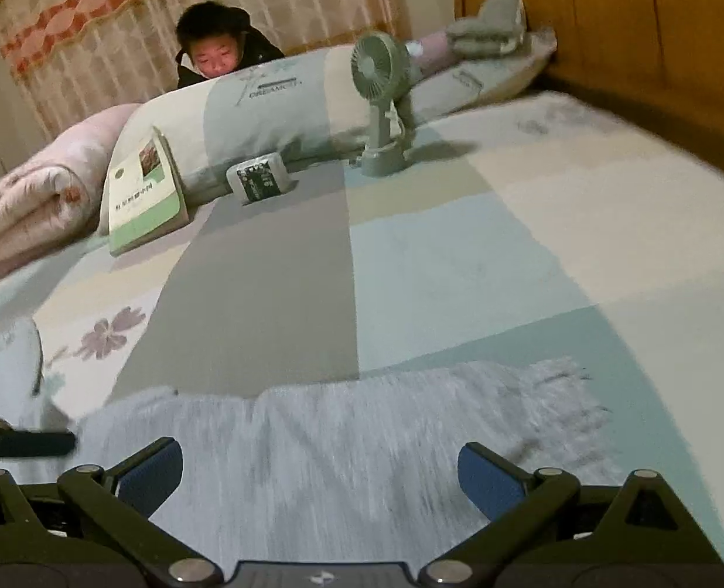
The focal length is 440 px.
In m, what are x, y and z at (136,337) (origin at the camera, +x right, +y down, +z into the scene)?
(-0.242, 0.042, 0.422)

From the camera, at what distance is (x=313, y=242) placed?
47.5 cm

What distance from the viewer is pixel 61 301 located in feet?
2.00

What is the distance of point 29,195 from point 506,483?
1.19 meters

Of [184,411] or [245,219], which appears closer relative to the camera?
[184,411]

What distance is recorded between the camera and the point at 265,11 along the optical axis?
1.96 meters

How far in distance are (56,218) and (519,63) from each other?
115.0 centimetres

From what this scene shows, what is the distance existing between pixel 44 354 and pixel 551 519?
61.2 centimetres

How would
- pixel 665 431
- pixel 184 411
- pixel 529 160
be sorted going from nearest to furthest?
pixel 665 431 → pixel 184 411 → pixel 529 160

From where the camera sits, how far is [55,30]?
1.76 metres

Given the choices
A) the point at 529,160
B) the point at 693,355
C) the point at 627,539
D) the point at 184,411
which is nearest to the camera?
the point at 627,539

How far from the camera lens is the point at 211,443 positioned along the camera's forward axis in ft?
0.81

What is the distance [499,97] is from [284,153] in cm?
46.7

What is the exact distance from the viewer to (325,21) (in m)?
2.02

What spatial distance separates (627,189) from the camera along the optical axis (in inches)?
15.68

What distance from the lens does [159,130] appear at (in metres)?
0.77

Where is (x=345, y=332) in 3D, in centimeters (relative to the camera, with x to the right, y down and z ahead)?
(-1.2, 2.9, 32.5)

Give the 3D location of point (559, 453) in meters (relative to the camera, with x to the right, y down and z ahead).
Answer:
(0.087, 0.066, 0.165)

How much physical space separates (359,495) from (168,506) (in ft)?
0.40

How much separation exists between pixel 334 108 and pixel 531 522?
2.380 feet

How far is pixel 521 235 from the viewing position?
374 millimetres
